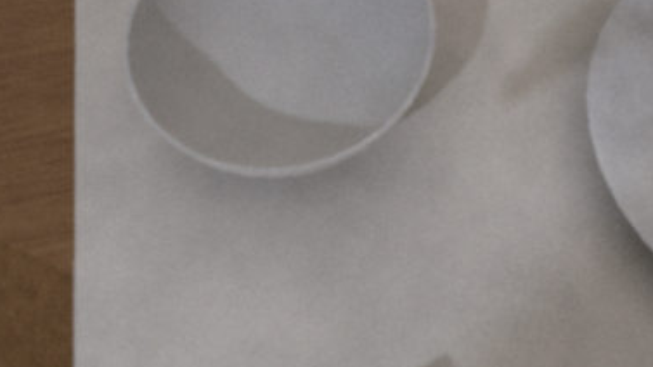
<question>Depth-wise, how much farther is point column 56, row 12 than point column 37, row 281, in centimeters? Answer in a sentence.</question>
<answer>Taking point column 37, row 281 as the reference, point column 56, row 12 is farther away by 52.2 cm.</answer>
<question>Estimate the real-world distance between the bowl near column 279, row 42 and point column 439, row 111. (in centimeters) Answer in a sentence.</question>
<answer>Going straight from the bowl near column 279, row 42 to point column 439, row 111 covers 10.9 cm.</answer>
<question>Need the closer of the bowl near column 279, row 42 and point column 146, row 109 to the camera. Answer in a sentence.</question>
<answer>In this photo, of the bowl near column 279, row 42 and point column 146, row 109, the one closer to the camera is point column 146, row 109.</answer>
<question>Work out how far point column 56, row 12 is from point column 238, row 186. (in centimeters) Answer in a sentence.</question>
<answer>The 3D distance between point column 56, row 12 and point column 238, row 186 comes to 136.1 cm.</answer>
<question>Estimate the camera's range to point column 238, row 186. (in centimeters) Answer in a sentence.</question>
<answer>Point column 238, row 186 sits 36.6 cm from the camera.</answer>
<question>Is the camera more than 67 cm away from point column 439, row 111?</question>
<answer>No</answer>
